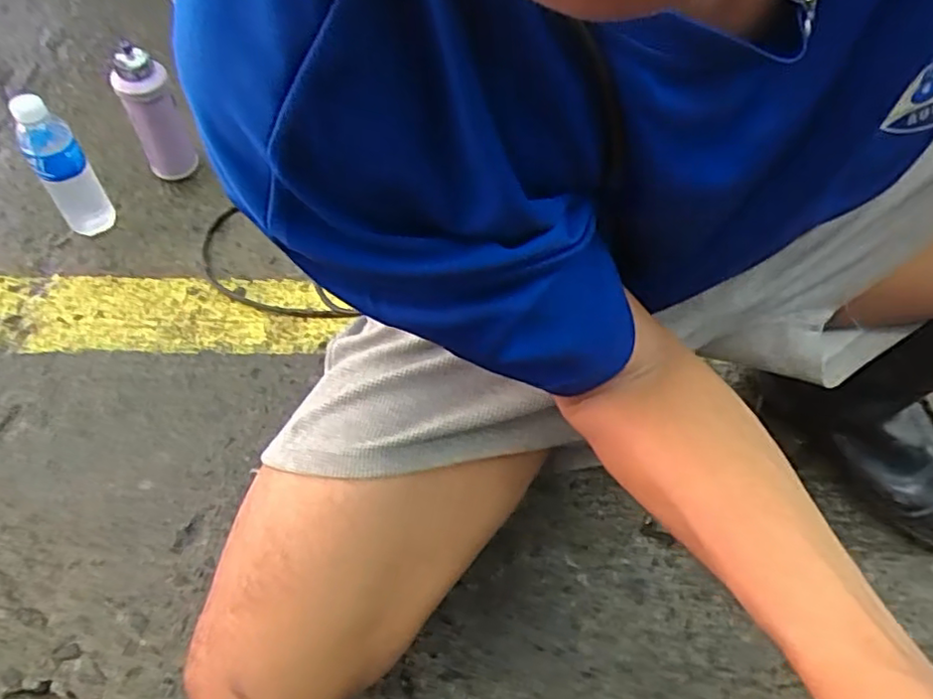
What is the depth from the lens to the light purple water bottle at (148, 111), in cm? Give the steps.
Edge pixels: (121, 41), (186, 178)
True size across the line of sight ≈ 18.5 cm
Size in the image = √((186 − 121)² + (178 − 41)²) = 152 px
Focal length ≈ 650 px
Depth = focal length × true size ÷ size in the image = 650 × 18.5 ÷ 152 = 79.1 cm
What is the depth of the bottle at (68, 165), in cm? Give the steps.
Edge pixels: (18, 94), (101, 234)
True size across the line of sight ≈ 18.6 cm
Size in the image = √((101 − 18)² + (234 − 94)²) = 163 px
Depth = focal length × true size ÷ size in the image = 650 × 18.6 ÷ 163 = 74.2 cm
